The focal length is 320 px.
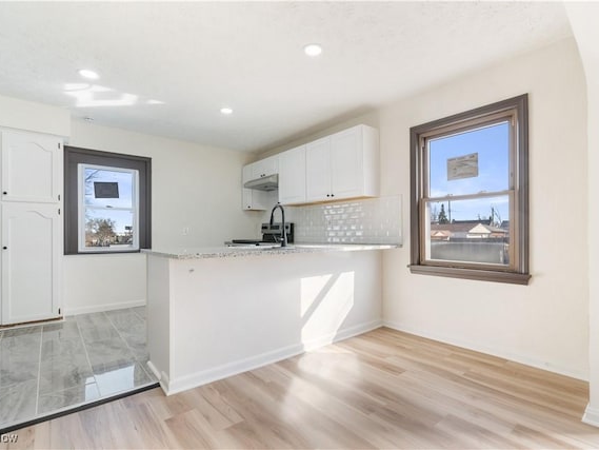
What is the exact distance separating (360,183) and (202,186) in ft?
9.10

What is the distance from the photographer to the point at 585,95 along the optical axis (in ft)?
7.53

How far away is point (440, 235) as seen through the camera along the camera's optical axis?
321cm

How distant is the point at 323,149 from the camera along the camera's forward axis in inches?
156

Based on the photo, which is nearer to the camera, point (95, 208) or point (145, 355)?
point (145, 355)

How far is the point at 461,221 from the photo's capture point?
3.04 m

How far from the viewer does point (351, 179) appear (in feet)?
11.9

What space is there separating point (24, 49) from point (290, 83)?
2129 mm

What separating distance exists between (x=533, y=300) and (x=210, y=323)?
2.51 metres

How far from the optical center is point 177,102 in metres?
3.48

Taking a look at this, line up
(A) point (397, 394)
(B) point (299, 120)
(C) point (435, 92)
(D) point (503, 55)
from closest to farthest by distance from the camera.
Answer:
(A) point (397, 394)
(D) point (503, 55)
(C) point (435, 92)
(B) point (299, 120)

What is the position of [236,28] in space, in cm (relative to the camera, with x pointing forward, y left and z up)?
(221, 44, 136)

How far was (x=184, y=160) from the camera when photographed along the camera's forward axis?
16.3 ft

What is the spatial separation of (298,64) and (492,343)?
2.90 m

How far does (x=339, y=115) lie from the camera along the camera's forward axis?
389 cm

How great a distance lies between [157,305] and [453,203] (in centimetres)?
276

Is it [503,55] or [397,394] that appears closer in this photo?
[397,394]

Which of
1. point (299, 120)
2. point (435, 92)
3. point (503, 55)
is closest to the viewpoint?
point (503, 55)

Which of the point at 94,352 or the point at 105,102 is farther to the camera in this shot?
the point at 105,102

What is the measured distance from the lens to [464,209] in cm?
301

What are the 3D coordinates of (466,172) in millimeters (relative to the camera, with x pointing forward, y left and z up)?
(3003, -1567, 494)

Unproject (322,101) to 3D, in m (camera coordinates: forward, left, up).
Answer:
(3.47, -0.25, 1.34)

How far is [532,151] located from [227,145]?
413cm
